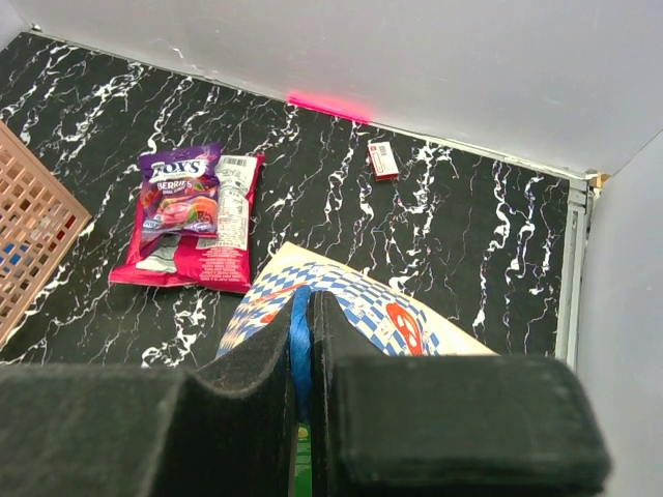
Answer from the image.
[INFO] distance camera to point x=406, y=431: 3.2 cm
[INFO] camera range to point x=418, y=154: 70.7 cm
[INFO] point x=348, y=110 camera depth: 74.0 cm
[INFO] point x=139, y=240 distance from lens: 58.5 cm
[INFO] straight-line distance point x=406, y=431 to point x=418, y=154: 71.5 cm
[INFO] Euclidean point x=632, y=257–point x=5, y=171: 80.0 cm
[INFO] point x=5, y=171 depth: 47.4 cm
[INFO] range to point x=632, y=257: 54.5 cm
